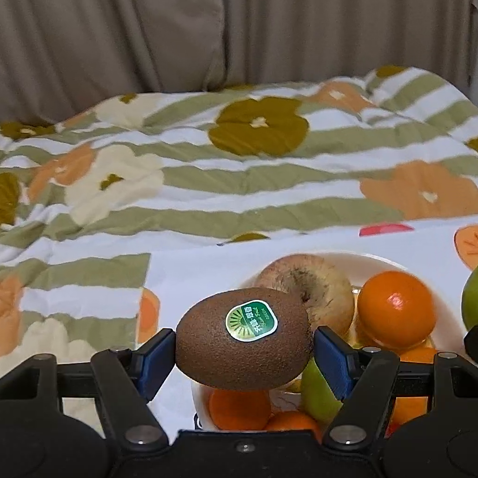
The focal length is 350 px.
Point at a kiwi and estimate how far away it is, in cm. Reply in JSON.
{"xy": [243, 345], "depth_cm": 13.4}
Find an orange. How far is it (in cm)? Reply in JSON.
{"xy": [397, 311], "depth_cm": 21.6}
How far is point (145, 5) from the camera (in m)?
0.862
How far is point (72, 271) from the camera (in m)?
0.617
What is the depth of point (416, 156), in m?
0.728
